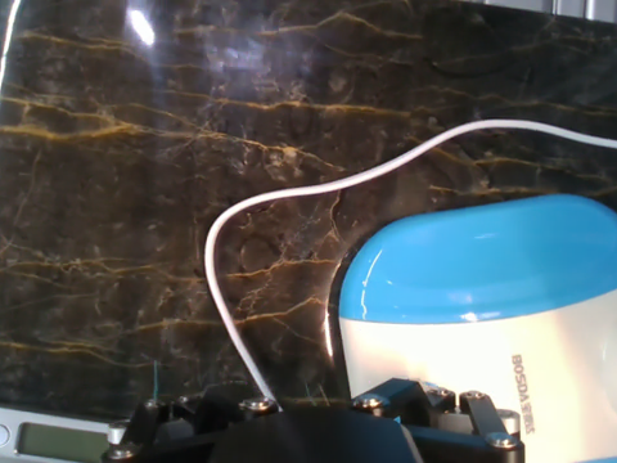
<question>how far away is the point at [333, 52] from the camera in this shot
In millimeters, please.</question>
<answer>Estimated at 294 mm.</answer>
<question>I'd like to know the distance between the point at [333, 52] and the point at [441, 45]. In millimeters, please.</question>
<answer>About 56 mm.</answer>
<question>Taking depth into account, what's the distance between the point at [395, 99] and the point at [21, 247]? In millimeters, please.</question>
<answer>Best guess: 195 mm.</answer>
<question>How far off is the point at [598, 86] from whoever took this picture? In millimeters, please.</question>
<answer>It's about 305 mm away.</answer>
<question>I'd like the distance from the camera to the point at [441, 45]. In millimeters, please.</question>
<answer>The depth is 299 mm.</answer>
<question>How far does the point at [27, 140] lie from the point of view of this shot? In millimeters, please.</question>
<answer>Its depth is about 280 mm.</answer>
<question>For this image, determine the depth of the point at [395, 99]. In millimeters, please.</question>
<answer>Estimated at 295 mm.</answer>
